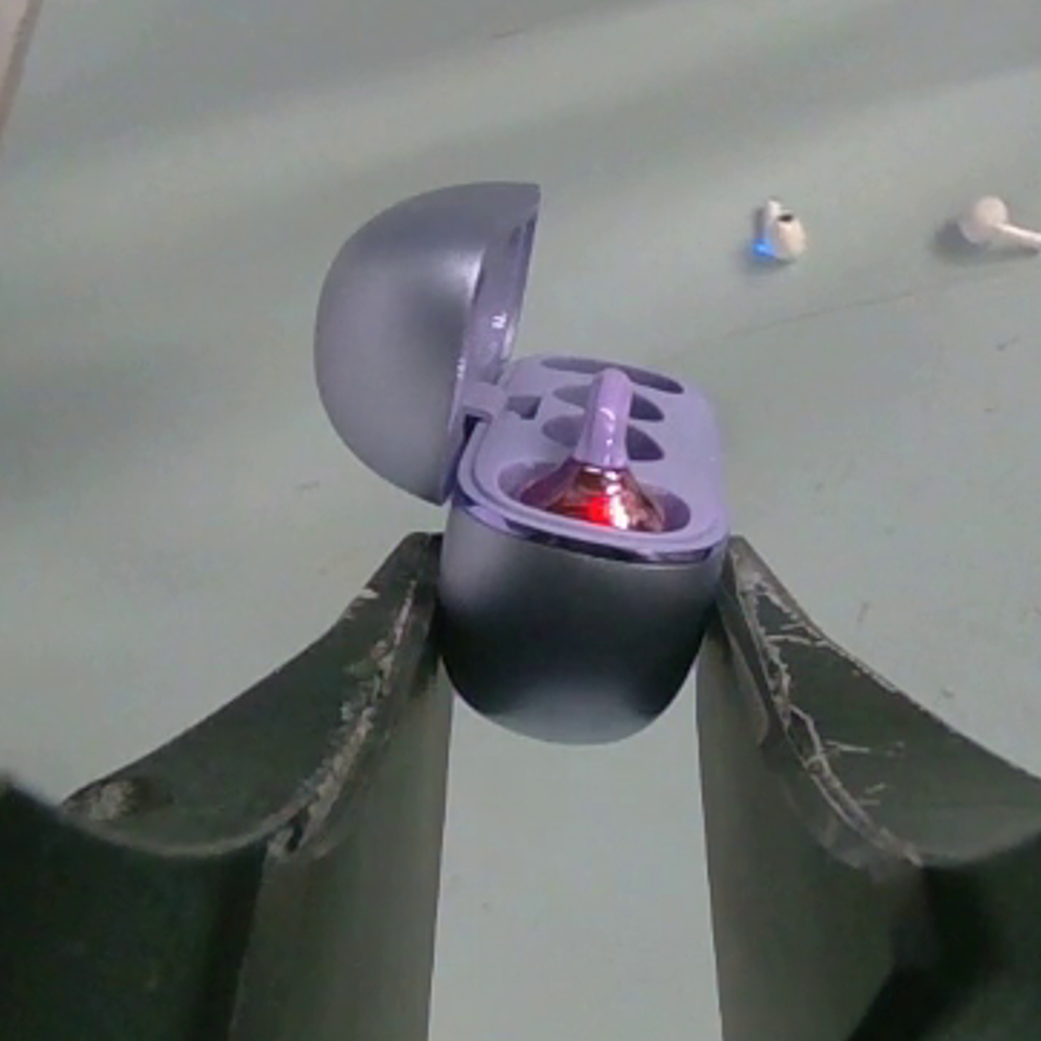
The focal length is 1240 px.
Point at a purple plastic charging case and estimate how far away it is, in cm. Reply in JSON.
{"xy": [570, 596], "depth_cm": 12.0}
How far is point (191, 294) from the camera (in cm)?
59.0
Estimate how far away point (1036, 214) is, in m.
0.459
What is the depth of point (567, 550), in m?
0.119
